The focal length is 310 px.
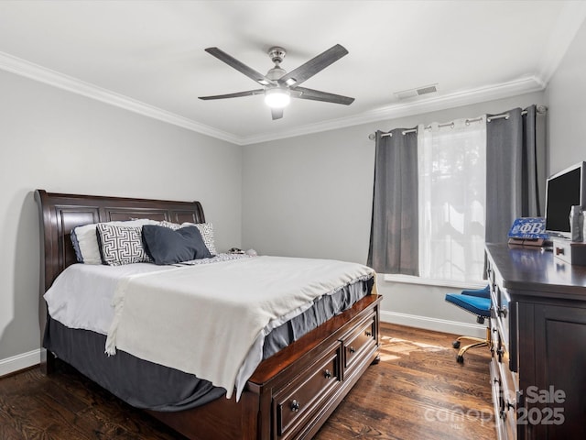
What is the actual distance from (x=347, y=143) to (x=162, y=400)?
3.37 meters

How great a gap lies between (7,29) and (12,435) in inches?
103

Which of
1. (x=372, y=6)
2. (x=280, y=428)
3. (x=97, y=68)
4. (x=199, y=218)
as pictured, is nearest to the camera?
(x=280, y=428)

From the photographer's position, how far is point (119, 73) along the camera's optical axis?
2.78m

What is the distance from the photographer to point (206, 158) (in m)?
4.38

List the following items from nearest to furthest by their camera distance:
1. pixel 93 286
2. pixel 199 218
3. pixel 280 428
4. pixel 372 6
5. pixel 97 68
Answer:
pixel 280 428 < pixel 372 6 < pixel 93 286 < pixel 97 68 < pixel 199 218

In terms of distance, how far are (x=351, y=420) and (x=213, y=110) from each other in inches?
133

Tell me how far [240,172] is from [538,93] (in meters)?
3.80

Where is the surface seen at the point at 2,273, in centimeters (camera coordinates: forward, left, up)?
(253, 237, -44)

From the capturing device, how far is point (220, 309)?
5.06 ft

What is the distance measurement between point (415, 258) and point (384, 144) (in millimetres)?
1389

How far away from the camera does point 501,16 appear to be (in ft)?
6.63

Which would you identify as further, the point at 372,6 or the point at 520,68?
the point at 520,68

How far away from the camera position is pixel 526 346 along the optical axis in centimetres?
95

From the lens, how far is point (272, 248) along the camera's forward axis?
15.3ft

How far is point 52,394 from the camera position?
224cm

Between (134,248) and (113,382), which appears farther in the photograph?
(134,248)

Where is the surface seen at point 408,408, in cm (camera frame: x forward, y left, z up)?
(207, -78, -126)

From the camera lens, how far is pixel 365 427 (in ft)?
6.18

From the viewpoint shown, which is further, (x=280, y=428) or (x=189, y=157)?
(x=189, y=157)

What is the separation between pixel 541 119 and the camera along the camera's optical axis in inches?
115

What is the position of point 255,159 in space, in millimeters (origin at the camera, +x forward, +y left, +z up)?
(4848, 580, 952)

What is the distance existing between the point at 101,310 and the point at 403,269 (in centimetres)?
294
